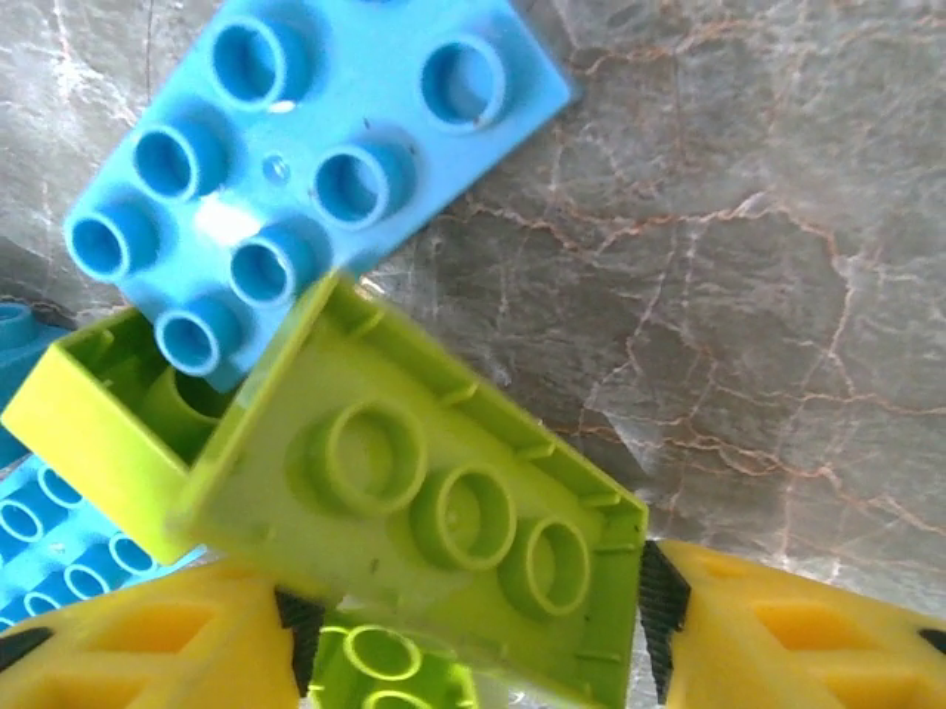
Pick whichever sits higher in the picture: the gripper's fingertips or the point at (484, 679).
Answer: In the picture, the gripper's fingertips appear higher than the point at (484, 679).
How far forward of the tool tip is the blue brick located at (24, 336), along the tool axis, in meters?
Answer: Roughly 0.025 m ahead of the tips.
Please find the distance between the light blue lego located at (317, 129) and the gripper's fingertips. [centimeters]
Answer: The light blue lego located at (317, 129) is 6.9 cm away.
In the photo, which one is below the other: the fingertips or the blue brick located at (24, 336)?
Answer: The fingertips appear below the blue brick located at (24, 336) in the photo.
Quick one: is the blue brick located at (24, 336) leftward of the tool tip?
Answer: Yes.
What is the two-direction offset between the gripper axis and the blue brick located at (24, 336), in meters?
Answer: The sideways and vertical offset from the gripper's axis to the blue brick located at (24, 336) is 0.082 m left and 0.029 m up.
